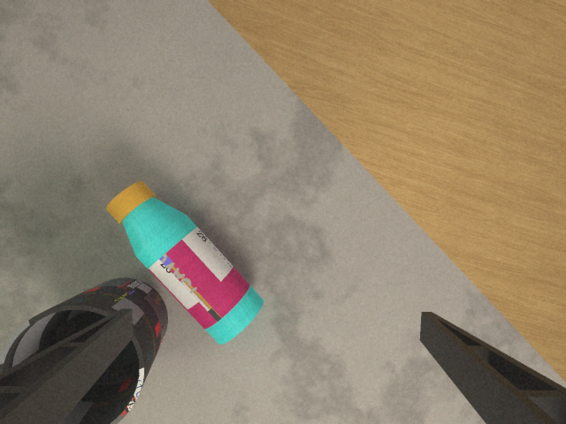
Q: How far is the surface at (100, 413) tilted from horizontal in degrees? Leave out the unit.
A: 89
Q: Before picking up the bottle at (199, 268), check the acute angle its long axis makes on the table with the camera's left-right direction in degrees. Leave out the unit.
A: 49
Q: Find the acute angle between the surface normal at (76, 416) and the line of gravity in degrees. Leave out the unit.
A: 89
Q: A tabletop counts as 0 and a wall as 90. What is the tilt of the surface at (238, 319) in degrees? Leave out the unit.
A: 8
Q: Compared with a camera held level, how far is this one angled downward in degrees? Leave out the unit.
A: 81
